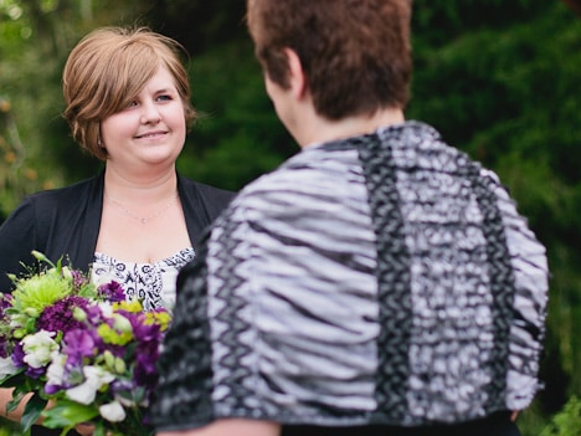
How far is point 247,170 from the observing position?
19.5 feet

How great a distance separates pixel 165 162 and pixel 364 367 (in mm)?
1258

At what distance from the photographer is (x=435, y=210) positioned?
1.48m

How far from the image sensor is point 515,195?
536 cm

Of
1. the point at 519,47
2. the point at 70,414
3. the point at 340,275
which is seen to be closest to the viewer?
the point at 340,275

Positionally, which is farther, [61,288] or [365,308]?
[61,288]

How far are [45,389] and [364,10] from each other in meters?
0.91

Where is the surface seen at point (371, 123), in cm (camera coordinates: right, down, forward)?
(13, -15, 152)

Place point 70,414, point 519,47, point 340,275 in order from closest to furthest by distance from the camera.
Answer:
point 340,275 → point 70,414 → point 519,47

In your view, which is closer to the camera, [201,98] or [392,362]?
[392,362]

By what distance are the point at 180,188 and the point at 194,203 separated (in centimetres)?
7

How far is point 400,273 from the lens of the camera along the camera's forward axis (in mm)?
1420

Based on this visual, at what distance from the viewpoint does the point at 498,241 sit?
5.10 ft

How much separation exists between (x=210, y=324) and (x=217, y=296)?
0.04 meters

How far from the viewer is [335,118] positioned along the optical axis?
4.96ft

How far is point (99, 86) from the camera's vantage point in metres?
2.45

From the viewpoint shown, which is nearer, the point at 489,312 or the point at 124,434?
the point at 489,312

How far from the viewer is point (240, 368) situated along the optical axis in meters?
1.37

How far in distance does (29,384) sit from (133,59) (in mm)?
934

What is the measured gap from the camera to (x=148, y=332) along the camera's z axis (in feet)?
5.59

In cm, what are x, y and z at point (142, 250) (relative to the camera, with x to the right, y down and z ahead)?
(-39, 9, 249)

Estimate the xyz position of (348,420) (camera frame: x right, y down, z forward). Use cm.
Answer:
(9, 30, 140)

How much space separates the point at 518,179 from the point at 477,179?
13.1 feet
